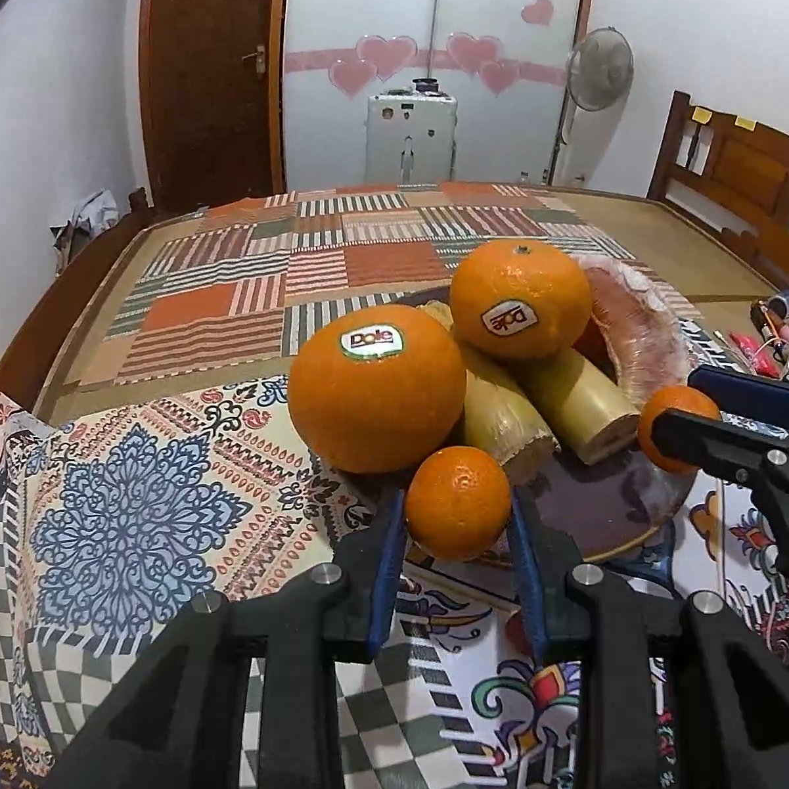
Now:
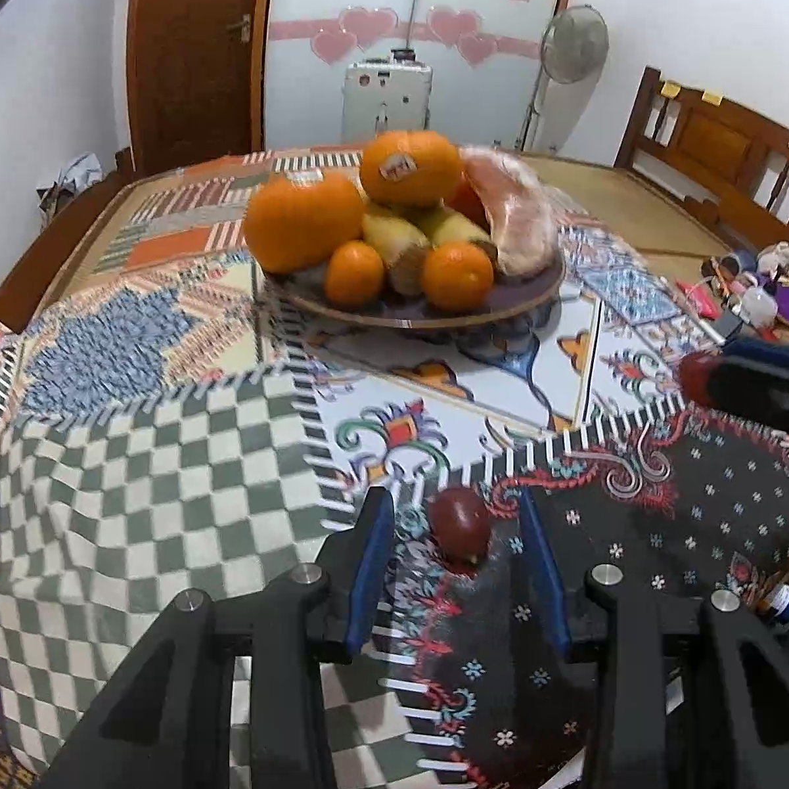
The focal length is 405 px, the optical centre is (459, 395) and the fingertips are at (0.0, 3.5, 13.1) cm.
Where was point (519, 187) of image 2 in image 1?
[647, 313]
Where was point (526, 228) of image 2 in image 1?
[659, 373]
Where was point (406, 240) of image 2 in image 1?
[523, 433]
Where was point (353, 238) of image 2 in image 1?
[453, 432]
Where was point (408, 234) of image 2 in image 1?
[526, 423]
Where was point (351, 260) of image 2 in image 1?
[460, 489]
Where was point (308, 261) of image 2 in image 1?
[391, 465]
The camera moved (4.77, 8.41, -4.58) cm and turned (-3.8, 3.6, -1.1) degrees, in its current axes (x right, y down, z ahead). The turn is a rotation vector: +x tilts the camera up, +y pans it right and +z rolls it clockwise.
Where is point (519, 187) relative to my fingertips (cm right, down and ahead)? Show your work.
In image 1: (647, 313)
Lens distortion: too large to triangulate
Depth by eye ≈ 24.0 cm
Right of the camera ≈ 3.9 cm
Down from the camera ≈ -13.7 cm
From the fingertips = (right, down, depth) - fingertips = (3.9, -13.7, 24.0) - (0.0, 3.5, 13.1) = (3.9, -17.2, 10.9) cm
Would the fingertips close on that exact spot? no
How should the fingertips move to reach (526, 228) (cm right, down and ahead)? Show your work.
In image 1: (659, 373)
Lens distortion: too large to triangulate
Depth by eye ≈ 23.9 cm
Right of the camera ≈ 4.2 cm
Down from the camera ≈ -10.5 cm
From the fingertips = (right, down, depth) - fingertips = (4.2, -10.5, 23.9) - (0.0, 3.5, 13.1) = (4.2, -14.0, 10.8) cm
Would the fingertips close on that exact spot? no
